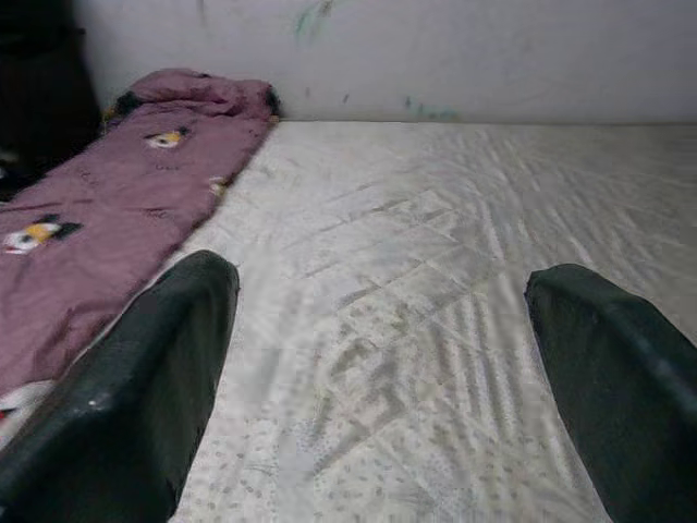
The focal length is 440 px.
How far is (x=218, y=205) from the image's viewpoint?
949 mm

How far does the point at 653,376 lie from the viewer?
0.063m

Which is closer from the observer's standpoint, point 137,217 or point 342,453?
point 342,453

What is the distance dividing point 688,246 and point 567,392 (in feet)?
2.950

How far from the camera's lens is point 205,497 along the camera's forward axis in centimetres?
45.0

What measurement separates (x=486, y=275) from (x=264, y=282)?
36.5 cm

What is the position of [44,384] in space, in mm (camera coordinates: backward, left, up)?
(-552, 372, -156)

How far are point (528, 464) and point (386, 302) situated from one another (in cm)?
29.3

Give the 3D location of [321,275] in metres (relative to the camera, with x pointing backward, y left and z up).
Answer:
(-0.743, 0.040, -0.029)

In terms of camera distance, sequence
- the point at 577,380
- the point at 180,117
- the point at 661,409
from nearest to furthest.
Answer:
the point at 661,409 → the point at 577,380 → the point at 180,117

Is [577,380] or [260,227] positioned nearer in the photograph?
[577,380]

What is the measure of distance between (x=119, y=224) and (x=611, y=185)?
3.385 feet

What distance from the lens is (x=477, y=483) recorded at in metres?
0.452

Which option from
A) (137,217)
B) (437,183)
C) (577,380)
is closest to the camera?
(577,380)

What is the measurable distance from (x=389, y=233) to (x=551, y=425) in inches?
17.16

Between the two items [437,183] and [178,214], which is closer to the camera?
[178,214]

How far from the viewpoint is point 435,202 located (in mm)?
932

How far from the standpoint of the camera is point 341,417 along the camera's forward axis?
519 mm

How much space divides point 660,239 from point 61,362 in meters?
0.984

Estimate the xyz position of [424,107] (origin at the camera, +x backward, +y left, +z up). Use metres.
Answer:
(-1.347, -0.237, 0.455)

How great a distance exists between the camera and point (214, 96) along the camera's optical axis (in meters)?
1.308

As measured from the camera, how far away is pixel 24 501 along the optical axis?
49 mm

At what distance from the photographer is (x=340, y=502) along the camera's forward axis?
44.1cm
